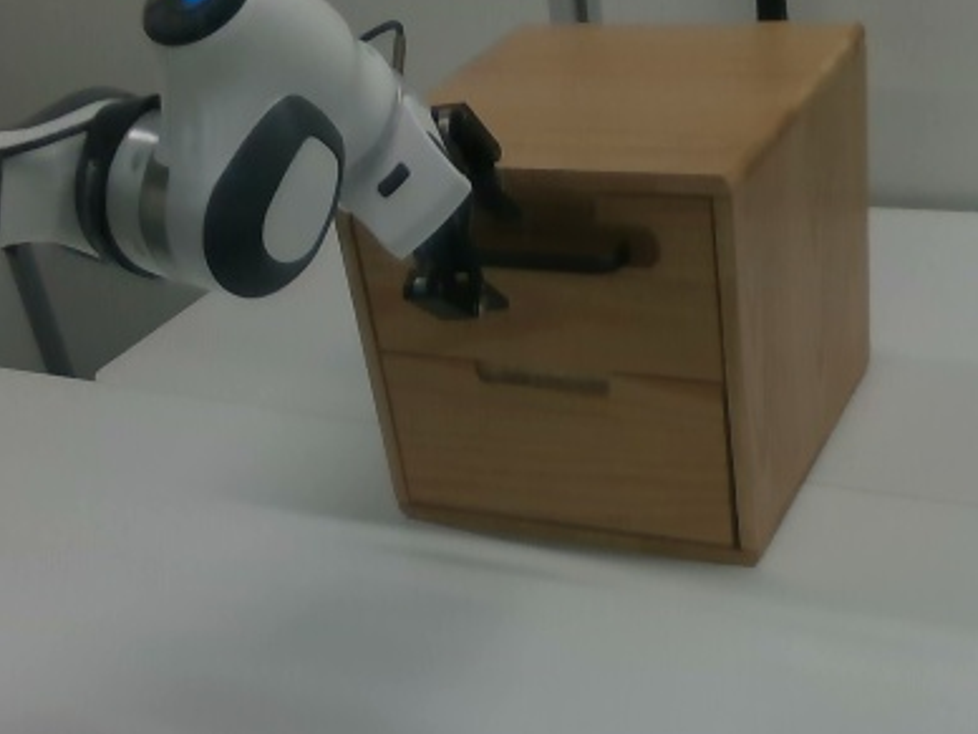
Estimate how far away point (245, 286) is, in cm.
85.5
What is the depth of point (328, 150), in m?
0.853
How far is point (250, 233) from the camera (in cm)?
82.8
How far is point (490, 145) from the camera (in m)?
1.077
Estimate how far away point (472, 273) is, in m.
1.059
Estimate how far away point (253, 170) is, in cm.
82.2
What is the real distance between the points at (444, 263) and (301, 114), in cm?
23.2
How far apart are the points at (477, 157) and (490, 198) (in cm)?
3.3
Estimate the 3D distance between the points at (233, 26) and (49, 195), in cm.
15.2
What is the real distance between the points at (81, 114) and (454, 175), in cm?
21.5
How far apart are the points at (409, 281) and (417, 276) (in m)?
0.006
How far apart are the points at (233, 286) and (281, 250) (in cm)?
3.4
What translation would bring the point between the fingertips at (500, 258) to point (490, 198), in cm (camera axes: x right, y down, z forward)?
-0.7, -4.1, -1.5
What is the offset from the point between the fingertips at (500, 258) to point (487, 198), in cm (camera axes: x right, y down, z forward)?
-0.9, -4.1, -1.4
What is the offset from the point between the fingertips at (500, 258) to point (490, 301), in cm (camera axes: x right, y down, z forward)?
-0.6, 3.5, -2.7
